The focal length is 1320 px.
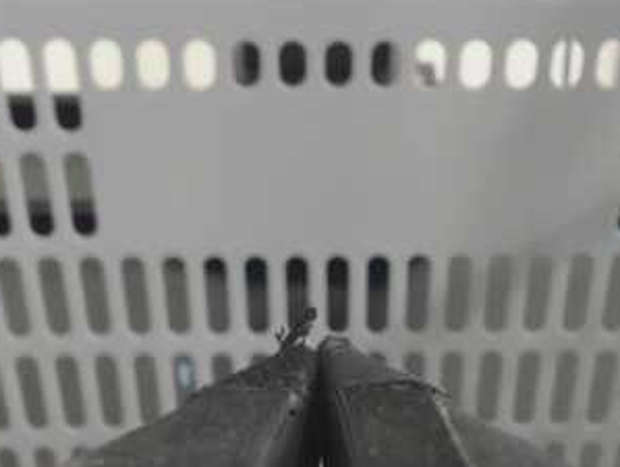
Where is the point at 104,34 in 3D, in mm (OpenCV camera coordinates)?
(-61, -59, 397)

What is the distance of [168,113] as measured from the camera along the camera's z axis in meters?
0.42

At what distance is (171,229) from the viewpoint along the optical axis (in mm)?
438

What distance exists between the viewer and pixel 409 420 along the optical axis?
121mm

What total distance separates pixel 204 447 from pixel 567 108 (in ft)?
1.06

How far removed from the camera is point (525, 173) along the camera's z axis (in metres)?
0.43

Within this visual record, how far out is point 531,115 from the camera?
1.376 feet

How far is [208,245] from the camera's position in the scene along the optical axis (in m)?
0.44

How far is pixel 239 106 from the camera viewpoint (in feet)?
1.36

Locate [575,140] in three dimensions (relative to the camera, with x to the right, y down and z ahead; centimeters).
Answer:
(8.5, -3.0, 42.4)

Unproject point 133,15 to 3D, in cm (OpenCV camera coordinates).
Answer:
(-5.2, -6.4, 39.2)

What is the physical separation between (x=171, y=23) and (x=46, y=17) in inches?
1.42

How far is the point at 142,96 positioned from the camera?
413 mm

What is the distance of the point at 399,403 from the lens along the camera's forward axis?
12.8 centimetres
